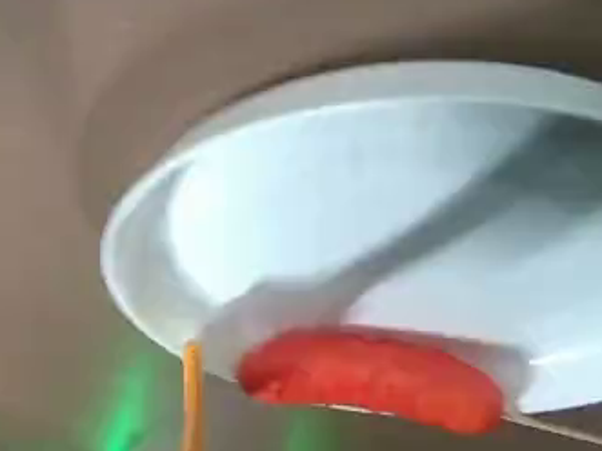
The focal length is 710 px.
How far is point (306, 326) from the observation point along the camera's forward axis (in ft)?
0.859

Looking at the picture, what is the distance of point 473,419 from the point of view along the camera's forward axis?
25.9cm

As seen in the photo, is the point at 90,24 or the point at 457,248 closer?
the point at 90,24

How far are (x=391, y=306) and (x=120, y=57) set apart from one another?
0.128 m

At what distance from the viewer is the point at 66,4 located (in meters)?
0.150

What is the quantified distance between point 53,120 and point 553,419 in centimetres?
26.1

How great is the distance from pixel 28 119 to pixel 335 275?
0.106 meters

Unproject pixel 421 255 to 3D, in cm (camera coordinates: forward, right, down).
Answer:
(21.6, 3.5, 0.9)

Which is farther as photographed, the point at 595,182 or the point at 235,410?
the point at 235,410

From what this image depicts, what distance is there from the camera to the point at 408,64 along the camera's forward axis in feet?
0.487

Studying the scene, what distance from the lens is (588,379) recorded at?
252 millimetres

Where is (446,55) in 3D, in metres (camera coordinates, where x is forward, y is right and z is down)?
(0.156, 0.030, -0.036)

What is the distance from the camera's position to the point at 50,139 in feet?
0.618

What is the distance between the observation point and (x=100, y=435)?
16.86 inches

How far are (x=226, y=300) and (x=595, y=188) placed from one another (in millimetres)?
127

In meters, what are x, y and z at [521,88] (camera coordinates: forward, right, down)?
(0.141, 0.042, -0.026)

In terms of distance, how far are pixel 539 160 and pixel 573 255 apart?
45mm

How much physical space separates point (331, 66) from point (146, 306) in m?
0.112

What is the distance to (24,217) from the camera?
0.729 feet

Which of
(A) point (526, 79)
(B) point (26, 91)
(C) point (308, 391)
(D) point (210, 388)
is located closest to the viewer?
(A) point (526, 79)

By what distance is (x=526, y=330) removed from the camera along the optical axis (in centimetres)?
24.9

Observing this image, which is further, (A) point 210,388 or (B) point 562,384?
(A) point 210,388

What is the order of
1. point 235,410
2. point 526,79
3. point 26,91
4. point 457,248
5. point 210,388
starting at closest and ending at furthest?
point 526,79, point 26,91, point 457,248, point 210,388, point 235,410
